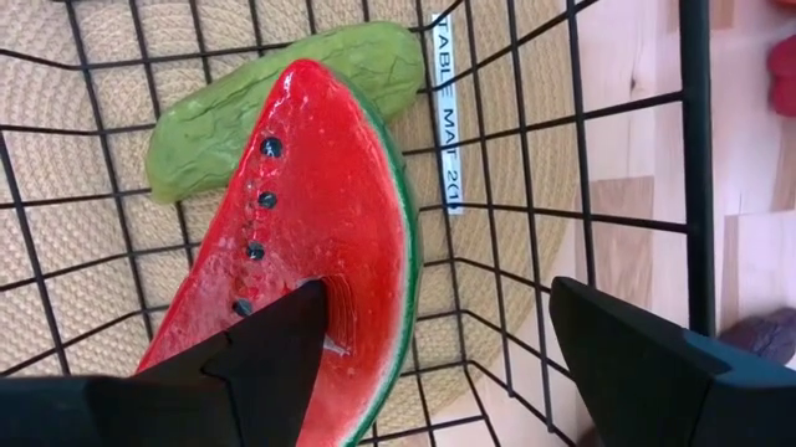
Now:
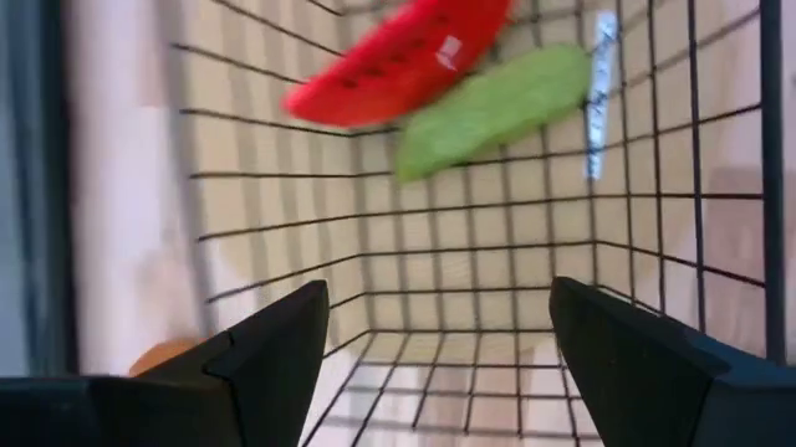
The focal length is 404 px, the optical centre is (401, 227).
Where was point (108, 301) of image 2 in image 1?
out of view
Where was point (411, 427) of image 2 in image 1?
out of view
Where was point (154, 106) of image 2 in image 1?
out of view
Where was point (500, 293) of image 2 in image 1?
hidden
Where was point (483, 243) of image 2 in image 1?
hidden
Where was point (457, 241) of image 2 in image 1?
hidden
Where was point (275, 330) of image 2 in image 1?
on the gripper
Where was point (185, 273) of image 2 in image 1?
out of view
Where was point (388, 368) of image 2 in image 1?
out of view
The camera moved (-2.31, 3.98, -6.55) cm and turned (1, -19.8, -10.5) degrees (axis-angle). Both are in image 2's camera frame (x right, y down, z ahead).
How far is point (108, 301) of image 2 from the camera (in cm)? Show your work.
Same point in image 1: out of view, so can't triangulate
Estimated depth: about 36.2 cm
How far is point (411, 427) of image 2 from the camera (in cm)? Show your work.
Same point in image 1: out of view, so can't triangulate
Estimated depth: about 29.9 cm
